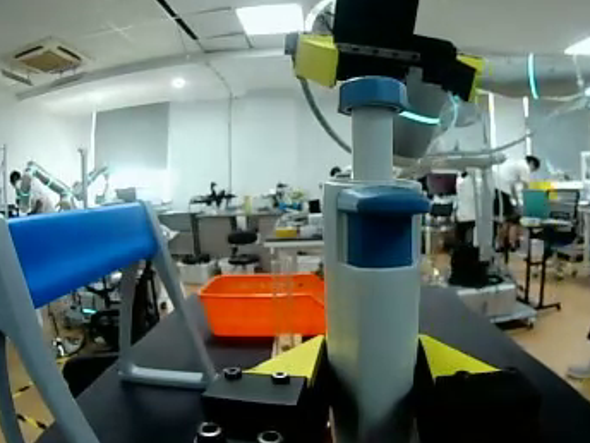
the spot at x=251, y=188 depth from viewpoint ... 5.25 m.
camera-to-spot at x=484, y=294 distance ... 2.14 m.
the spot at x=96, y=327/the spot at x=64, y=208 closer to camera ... The spot at x=96, y=327.
